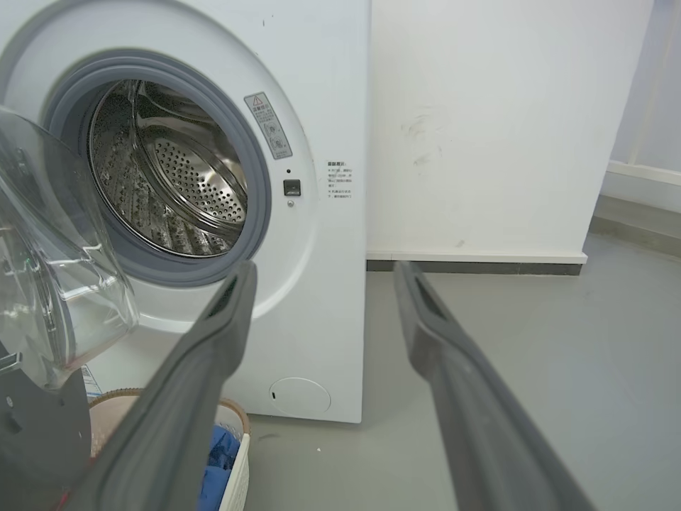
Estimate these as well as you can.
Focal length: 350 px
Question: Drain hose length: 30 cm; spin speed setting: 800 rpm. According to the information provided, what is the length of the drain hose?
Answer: 30 cm

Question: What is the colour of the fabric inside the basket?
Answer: Blue

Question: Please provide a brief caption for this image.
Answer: Open washing machine beside a laundry basket

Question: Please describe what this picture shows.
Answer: The picture shows a white front-loading washing machine with its transparent door open, a basket holding blue fabric below it, and two grey gripper fingers extending over a grey floor.

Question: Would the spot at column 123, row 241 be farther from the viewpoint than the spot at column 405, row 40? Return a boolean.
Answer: false

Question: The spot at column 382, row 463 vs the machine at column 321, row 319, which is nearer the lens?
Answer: Closer: the machine at column 321, row 319

